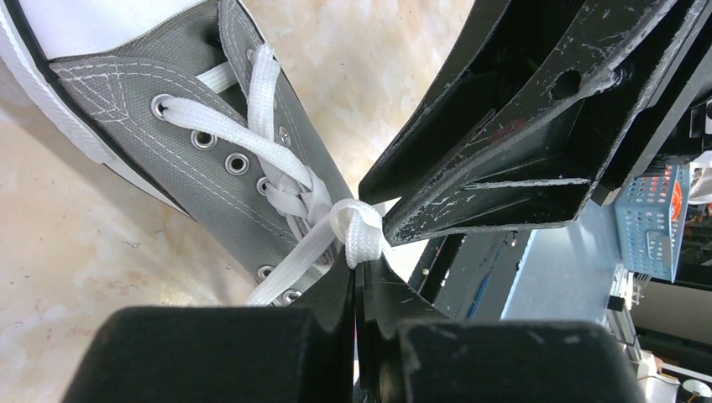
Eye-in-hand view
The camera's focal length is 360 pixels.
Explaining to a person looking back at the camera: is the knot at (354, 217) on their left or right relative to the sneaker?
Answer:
left
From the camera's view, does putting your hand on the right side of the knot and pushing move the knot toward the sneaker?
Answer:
yes
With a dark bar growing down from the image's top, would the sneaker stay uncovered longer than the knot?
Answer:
no
